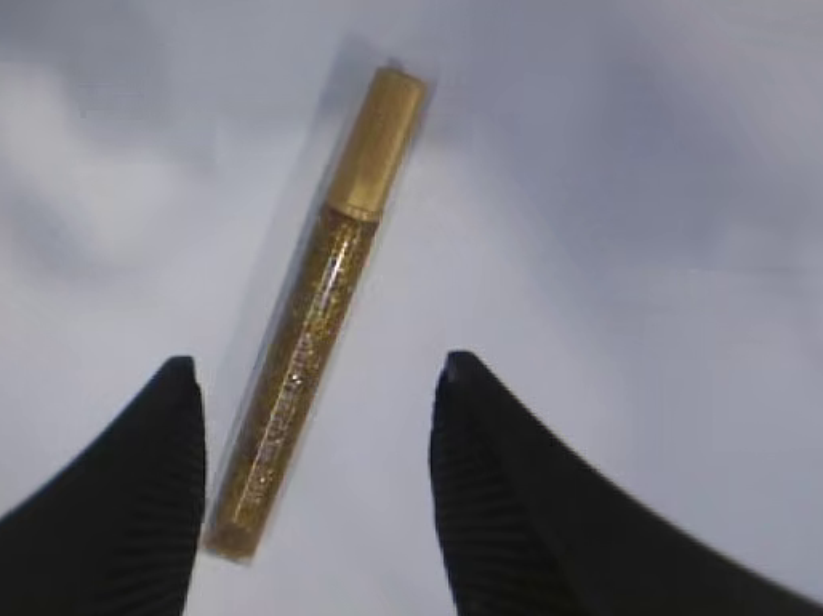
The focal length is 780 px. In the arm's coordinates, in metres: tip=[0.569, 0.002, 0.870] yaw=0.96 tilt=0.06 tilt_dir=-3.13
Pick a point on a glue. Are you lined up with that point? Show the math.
Glue: pixel (316, 314)
Going straight down, the gripper lands at: (318, 227)
Offset right in the image ~ -0.001 m
Offset up in the image ~ -0.020 m
Image right, in the arm's axes = (cos(yaw), sin(yaw)) = (cos(0.96), sin(0.96)) = (0.574, 0.819)
Image up, in the arm's axes = (-sin(yaw), cos(yaw)) = (-0.819, 0.574)
Move = offset right * image right + offset up * image up = -0.001 * (0.574, 0.819) + (-0.020) * (-0.819, 0.574) = (0.016, -0.012) m
Target = tip + move = (0.569, 0.002) + (0.016, -0.012) = (0.585, -0.010) m
Length of the move = sqrt(0.016**2 + (-0.012)**2) = 0.02000 m
Lined up (within 0.02 m)? 0.02000 >= 0.02, so no
